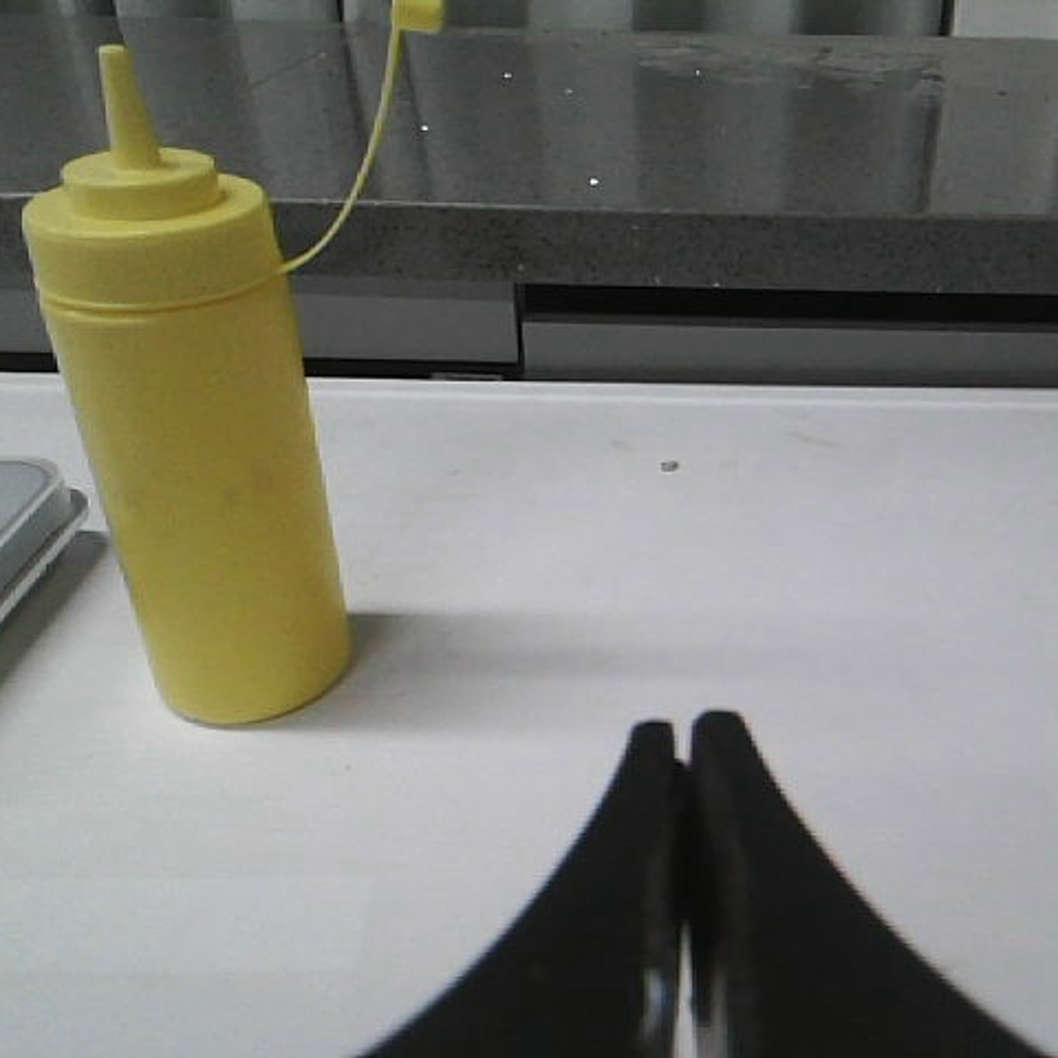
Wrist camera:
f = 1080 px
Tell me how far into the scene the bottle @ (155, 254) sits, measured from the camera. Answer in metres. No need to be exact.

0.27 metres

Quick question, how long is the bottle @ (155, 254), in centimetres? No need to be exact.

20 centimetres

